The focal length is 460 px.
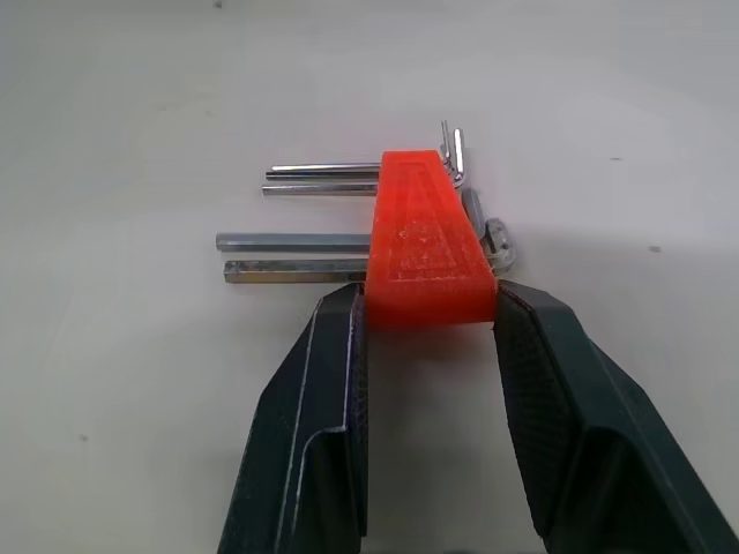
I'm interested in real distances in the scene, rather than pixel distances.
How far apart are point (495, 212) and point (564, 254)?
0.058 ft

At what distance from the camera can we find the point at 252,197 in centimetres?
11.5

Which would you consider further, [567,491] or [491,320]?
[491,320]

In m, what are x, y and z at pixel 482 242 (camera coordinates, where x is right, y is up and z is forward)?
(0.026, 0.007, 0.100)

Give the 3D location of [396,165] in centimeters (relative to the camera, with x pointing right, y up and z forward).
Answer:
(0.8, 2.8, 11.3)

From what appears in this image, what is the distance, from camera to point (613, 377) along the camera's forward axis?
6.4 centimetres

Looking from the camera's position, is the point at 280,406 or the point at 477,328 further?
the point at 477,328

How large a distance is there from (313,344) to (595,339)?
0.058m

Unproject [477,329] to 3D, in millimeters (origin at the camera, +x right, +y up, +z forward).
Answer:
(24, -11, 94)

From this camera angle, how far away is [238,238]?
108 mm

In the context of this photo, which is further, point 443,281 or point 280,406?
point 443,281

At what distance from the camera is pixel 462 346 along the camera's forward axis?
0.090 meters

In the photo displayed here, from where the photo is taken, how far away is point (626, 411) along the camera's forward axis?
0.199 ft

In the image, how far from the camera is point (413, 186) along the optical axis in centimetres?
11.1

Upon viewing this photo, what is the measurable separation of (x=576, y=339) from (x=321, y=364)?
39 millimetres

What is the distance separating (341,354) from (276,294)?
37 millimetres

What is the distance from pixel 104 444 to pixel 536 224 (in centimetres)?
10.2

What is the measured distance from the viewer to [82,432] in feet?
0.293

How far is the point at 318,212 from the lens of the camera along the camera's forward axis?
0.108 m

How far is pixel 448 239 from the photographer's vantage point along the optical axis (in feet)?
0.341

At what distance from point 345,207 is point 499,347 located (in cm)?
4.7
